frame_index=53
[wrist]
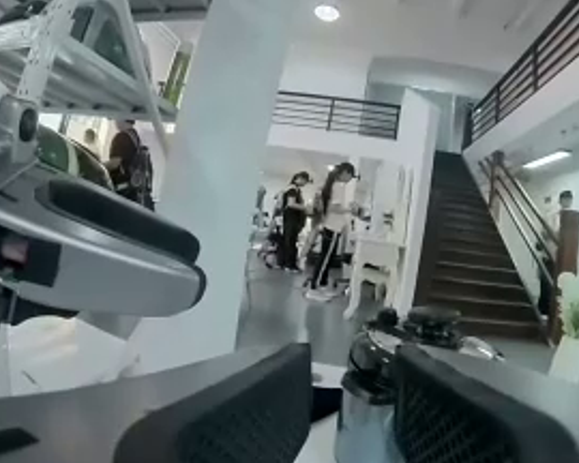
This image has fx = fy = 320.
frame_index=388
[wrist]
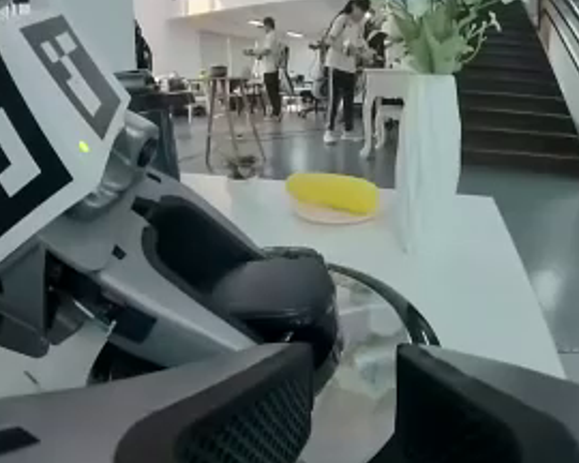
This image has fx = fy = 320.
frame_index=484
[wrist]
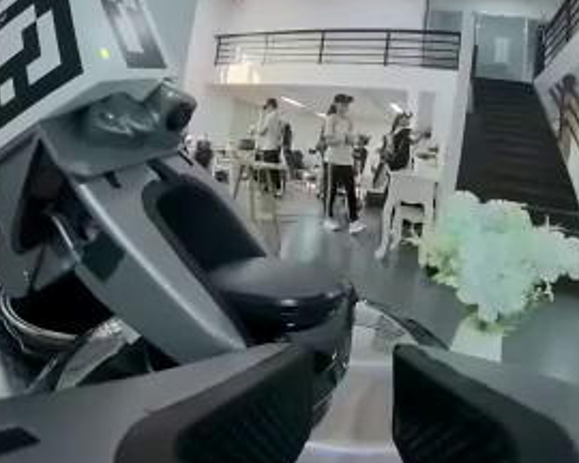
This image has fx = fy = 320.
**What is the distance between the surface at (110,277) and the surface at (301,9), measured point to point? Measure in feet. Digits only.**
26.2

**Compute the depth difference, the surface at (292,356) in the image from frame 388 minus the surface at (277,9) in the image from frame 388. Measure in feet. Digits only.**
-18.6

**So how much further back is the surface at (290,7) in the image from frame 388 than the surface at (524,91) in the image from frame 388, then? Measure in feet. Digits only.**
10.6

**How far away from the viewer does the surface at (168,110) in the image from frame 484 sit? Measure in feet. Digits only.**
0.5

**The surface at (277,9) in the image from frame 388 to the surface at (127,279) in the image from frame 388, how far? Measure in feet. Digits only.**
23.7

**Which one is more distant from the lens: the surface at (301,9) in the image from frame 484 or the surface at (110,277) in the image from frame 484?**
surface at (301,9) in the image from frame 484

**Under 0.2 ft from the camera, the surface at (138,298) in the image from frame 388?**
Nope.

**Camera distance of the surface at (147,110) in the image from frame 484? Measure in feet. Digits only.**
0.5

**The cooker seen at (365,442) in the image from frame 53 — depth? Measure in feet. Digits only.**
1.4

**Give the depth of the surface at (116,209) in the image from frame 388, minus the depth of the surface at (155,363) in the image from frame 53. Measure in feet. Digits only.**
-2.8

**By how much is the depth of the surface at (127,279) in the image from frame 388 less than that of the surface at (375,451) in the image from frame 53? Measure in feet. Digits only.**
0.9

